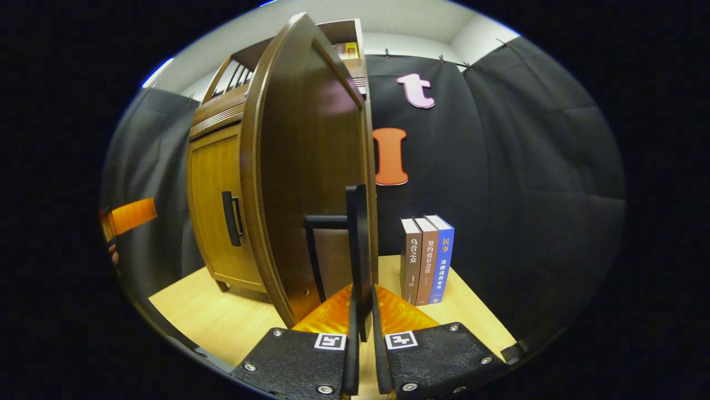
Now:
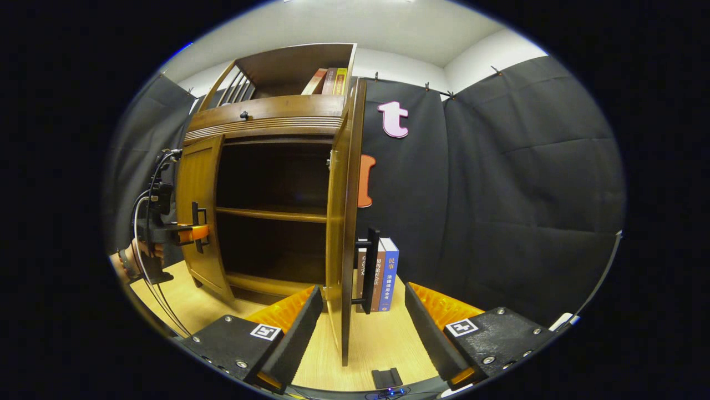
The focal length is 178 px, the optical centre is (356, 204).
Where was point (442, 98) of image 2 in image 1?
[460, 68]
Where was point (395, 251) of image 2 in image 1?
[449, 229]
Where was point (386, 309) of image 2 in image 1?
[438, 301]
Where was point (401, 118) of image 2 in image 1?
[424, 88]
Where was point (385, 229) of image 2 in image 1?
[428, 206]
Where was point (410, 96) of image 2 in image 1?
[427, 68]
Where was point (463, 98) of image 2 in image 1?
[481, 67]
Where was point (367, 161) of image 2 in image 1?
[395, 134]
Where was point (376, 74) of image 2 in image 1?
[386, 51]
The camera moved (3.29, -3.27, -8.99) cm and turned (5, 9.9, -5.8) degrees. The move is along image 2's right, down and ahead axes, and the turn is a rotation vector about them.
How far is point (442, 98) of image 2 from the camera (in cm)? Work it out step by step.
Match in image 1: (460, 68)
Lens distortion: too large to triangulate
Depth by eye ≈ 100.5 cm
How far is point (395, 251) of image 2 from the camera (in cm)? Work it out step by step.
Match in image 1: (449, 229)
Lens distortion: too large to triangulate
Depth by eye ≈ 48.8 cm
